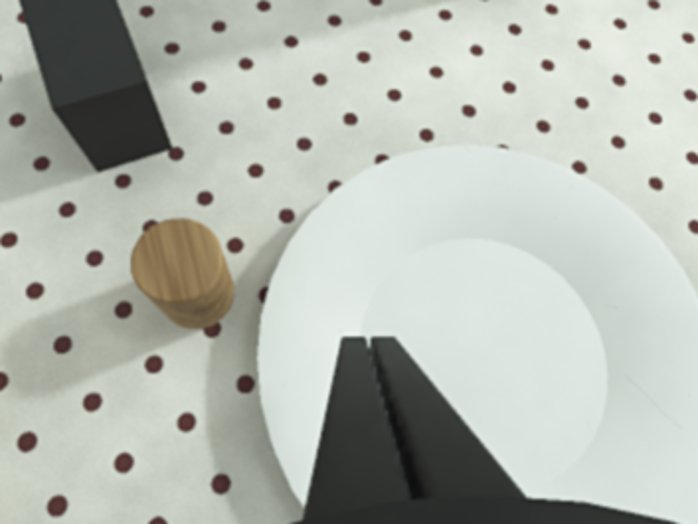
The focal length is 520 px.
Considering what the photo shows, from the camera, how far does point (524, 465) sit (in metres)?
0.189

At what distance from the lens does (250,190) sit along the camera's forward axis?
215mm

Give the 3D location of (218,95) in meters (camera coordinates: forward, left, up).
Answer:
(0.227, 0.058, 0.073)

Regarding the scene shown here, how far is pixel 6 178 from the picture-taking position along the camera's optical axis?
8.04 inches

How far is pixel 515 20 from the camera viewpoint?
0.850 feet

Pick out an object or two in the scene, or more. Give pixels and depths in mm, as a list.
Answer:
- block [91, 66]: 174 mm
- cylinder [184, 271]: 159 mm
- plate [507, 327]: 205 mm

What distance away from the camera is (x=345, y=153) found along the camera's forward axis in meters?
0.225

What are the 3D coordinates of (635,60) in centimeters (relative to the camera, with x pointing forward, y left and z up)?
(25.9, -13.7, 9.7)

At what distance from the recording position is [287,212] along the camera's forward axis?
0.701 feet

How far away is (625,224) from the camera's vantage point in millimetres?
213

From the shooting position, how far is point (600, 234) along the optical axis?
0.699 feet
